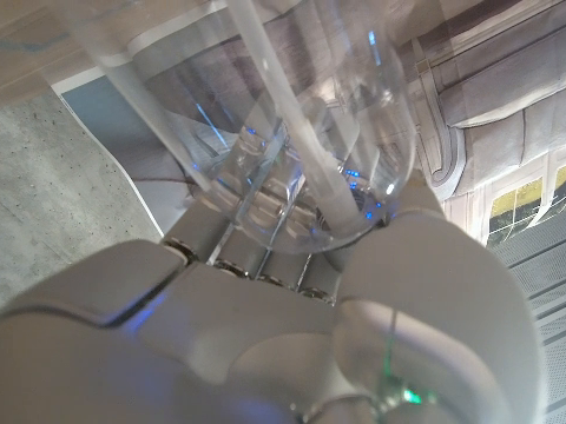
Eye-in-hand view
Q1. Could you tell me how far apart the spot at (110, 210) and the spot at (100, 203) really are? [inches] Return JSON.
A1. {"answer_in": 1.0}

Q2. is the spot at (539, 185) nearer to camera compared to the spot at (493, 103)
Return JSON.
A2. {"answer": false}

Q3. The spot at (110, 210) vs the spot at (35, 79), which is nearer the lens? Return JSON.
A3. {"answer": "spot at (35, 79)"}

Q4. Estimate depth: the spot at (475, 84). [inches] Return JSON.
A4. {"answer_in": 21.6}

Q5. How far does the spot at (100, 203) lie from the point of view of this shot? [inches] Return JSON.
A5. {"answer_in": 26.7}

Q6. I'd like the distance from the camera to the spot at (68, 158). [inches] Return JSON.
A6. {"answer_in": 25.3}

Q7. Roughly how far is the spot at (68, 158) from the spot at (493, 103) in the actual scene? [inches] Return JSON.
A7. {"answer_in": 38.2}

